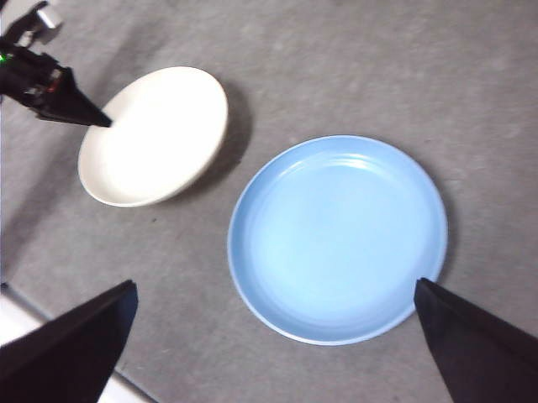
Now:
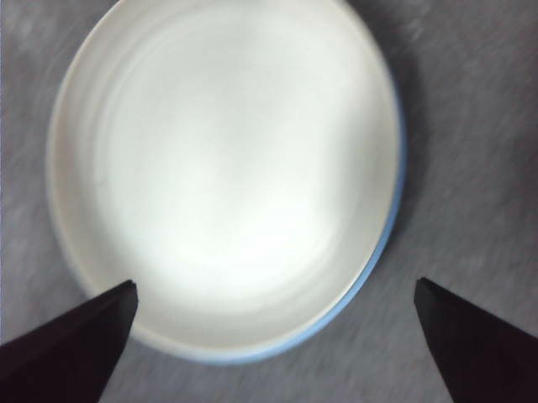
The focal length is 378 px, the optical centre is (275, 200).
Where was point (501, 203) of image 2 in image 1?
[496, 285]
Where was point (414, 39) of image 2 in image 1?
[456, 185]
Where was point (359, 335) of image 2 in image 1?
[398, 351]
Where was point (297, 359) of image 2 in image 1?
[352, 362]
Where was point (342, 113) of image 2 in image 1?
[408, 215]
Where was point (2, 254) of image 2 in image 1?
[145, 255]
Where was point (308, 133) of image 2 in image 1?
[385, 222]
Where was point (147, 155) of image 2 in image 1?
[277, 212]
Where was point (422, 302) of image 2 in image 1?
on the gripper
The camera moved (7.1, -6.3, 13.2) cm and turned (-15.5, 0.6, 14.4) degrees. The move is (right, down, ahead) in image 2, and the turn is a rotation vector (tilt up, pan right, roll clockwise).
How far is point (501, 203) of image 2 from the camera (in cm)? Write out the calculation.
Same point in image 1: (496, 285)
Lens distortion: small
Without the rotation = (496, 285) rotated by (15.5, -0.6, -14.4) degrees = (491, 126)
Shift in y = 126 - 203 = -77 px
Pixels from centre = 126 - 200 = -74 px
Depth = (focal length * move down - pixels from centre * move ahead) / shift = (378 * (-6.3) - (-74) * 13.2) / (-77) = (-2381.4 - (-976.8)) / (-77) = -1404.6 / (-77) = 18.2 cm
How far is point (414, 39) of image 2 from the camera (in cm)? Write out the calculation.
Same point in image 1: (456, 185)
Lens distortion: small
Without the rotation = (456, 185) rotated by (15.5, -0.6, -14.4) degrees = (440, 32)
Shift in x = 440 - 414 = 26 px
Pixels from centre = 440 - 275 = 165 px
Depth = (focal length * move right - pixels from centre * move ahead) / shift = (378 * 7.1 - 165 * 13.2) / 26 = (2683.8 - 2178) / 26 = 505.8 / 26 = 19.5 cm
